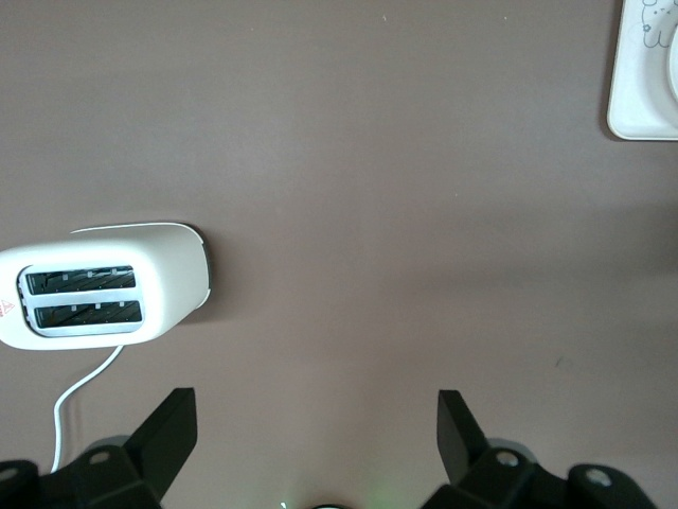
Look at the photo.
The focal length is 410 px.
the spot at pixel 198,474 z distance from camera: 27.7 inches
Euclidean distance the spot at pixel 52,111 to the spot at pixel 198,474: 24.4 inches
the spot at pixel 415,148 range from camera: 23.2 inches
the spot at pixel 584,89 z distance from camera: 22.4 inches
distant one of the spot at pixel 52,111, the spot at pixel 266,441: the spot at pixel 266,441
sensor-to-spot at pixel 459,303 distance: 25.0 inches
